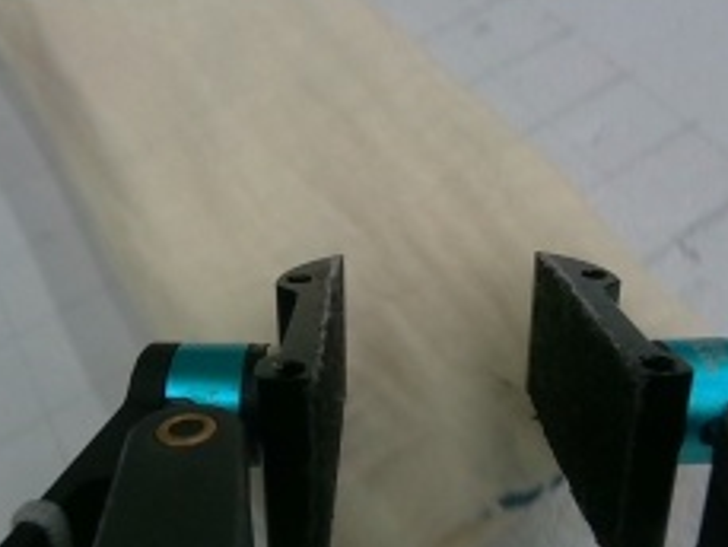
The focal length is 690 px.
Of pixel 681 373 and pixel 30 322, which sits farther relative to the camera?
pixel 30 322

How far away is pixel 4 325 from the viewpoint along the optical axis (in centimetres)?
13.9

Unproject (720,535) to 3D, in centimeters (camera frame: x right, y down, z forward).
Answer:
(3.4, 2.5, 6.5)

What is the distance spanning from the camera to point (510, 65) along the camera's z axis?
0.165 metres

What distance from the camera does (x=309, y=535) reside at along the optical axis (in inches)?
2.91

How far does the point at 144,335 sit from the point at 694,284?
0.105 metres

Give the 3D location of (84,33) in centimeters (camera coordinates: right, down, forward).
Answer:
(-7.4, -6.4, 18.4)

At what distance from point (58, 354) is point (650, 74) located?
142 millimetres

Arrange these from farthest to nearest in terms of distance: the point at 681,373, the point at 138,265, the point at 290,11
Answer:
the point at 290,11, the point at 138,265, the point at 681,373

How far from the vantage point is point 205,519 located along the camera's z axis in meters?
0.056

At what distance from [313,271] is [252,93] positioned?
8.3 centimetres

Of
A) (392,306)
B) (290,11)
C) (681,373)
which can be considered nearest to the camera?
(681,373)

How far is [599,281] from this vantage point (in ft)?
0.300

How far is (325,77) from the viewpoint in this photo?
0.168 metres

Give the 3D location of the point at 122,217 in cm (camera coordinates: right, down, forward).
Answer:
(-5.2, -1.2, 15.0)

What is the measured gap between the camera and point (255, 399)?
7.7 centimetres

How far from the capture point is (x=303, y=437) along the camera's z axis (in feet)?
0.236

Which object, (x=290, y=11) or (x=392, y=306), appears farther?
(x=290, y=11)

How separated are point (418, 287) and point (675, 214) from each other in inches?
2.23

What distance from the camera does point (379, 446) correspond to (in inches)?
4.44

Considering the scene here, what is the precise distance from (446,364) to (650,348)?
41mm

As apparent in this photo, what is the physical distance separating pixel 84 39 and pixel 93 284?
0.078m
